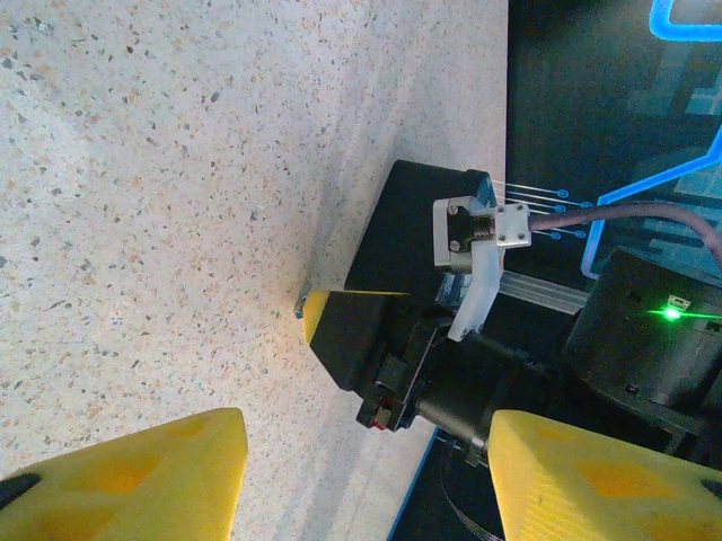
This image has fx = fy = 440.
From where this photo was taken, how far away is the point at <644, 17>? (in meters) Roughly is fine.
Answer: The point at <644, 17> is at a depth of 0.46 m.
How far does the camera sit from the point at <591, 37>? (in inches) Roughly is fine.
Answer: The depth of the point at <591, 37> is 20 in.
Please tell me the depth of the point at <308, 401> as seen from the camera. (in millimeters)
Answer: In camera coordinates, the point at <308, 401> has a depth of 346 mm.
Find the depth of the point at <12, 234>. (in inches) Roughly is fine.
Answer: In this image, the depth of the point at <12, 234> is roughly 6 in.
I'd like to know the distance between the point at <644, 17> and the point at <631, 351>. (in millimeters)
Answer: From the point at <644, 17> to the point at <631, 351> it is 459 mm.
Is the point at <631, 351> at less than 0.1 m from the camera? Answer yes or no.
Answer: No.
